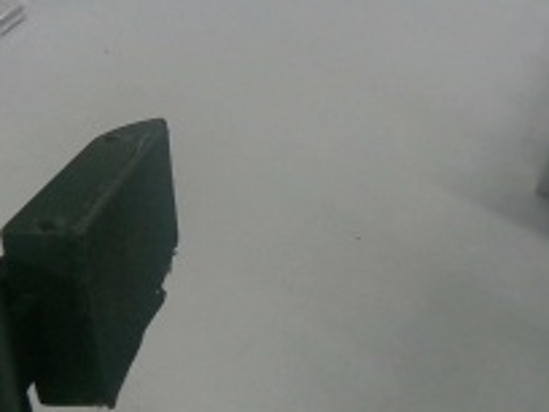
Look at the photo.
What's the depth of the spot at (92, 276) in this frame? 7.4 centimetres, roughly.
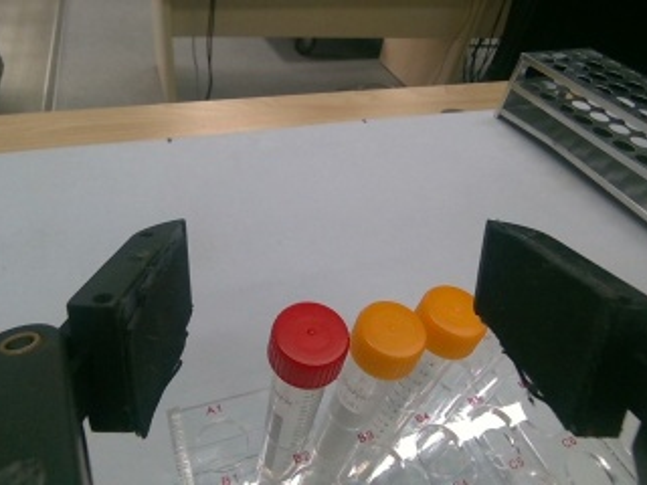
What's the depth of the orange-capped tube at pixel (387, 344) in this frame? 12.3 centimetres, roughly.
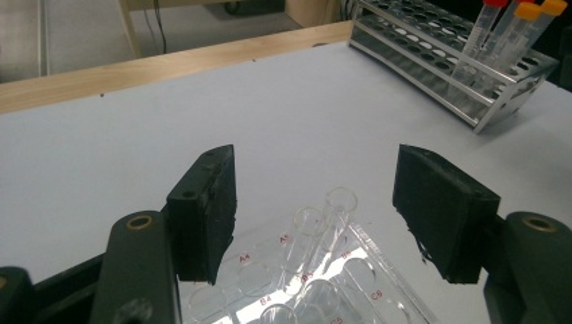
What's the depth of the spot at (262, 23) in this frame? 211.4 centimetres, roughly.
